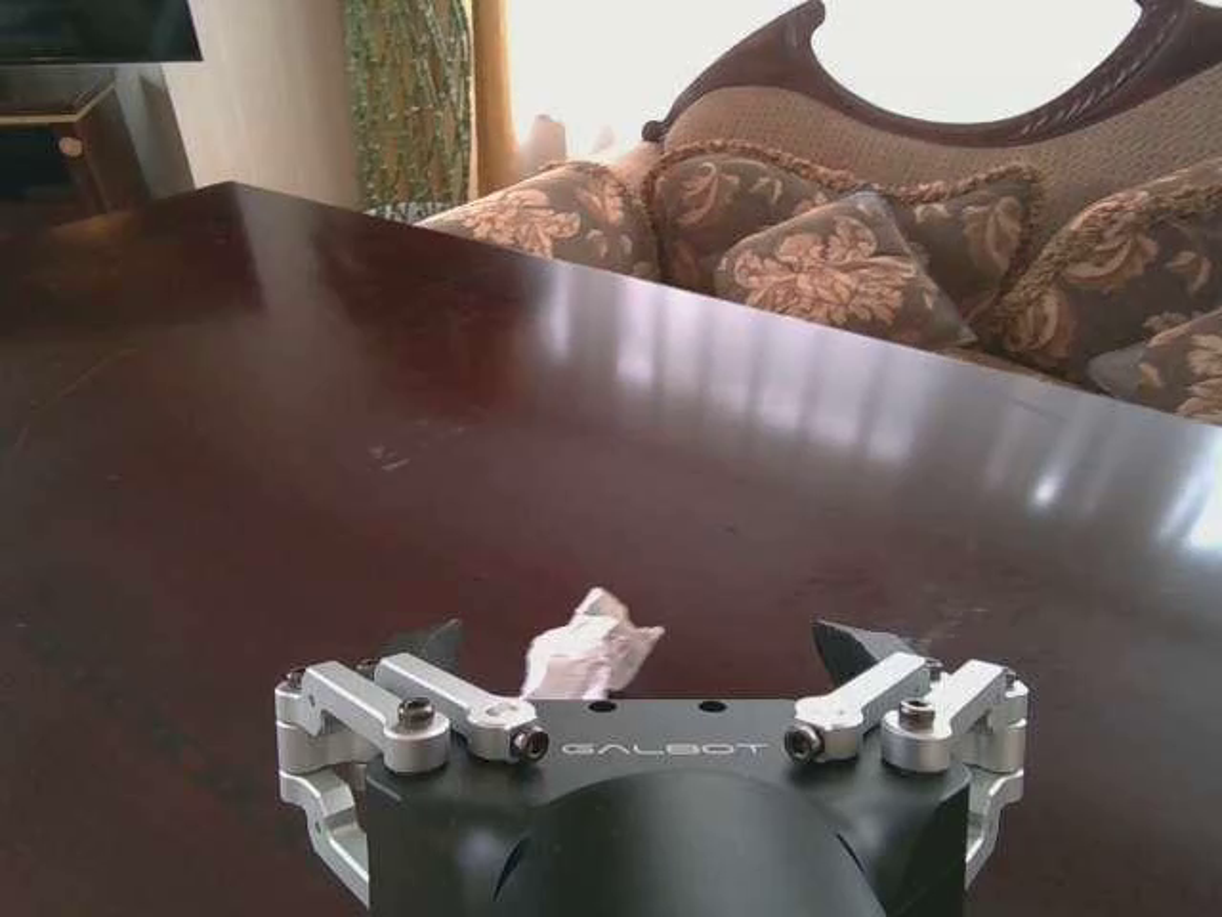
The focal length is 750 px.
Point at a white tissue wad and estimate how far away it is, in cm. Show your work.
Position in the image: (579, 660)
Endpoints: (546, 631), (625, 685)
Apparent size = sqrt((625 - 546)^2 + (685 - 631)^2) = 96 px
Real size ≈ 2.9 cm
Depth = focal length * real size / apparent size = 750 * 2.9 / 96 = 22.7 cm
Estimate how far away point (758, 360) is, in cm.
40.7
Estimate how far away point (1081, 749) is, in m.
0.22
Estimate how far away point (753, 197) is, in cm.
139.3
